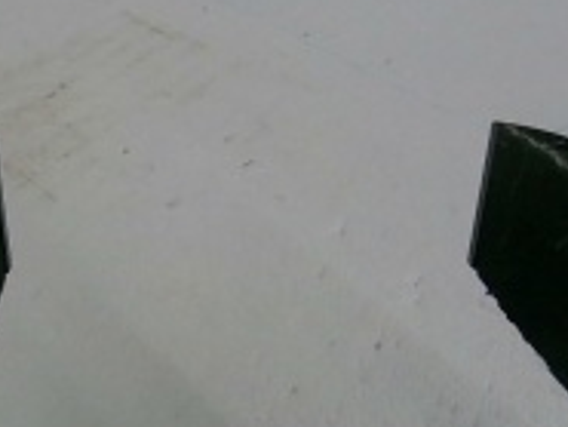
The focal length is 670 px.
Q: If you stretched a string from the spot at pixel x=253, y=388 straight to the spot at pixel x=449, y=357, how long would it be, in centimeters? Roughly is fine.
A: 5 cm.
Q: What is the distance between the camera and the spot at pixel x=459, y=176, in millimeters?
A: 241 mm.
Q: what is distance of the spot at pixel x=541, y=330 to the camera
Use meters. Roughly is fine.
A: 0.10 m.
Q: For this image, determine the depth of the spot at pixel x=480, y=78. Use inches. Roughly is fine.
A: 11 in.
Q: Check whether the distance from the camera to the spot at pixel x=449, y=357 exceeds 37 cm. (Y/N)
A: N.
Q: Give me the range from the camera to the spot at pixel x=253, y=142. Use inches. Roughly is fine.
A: 10 in.
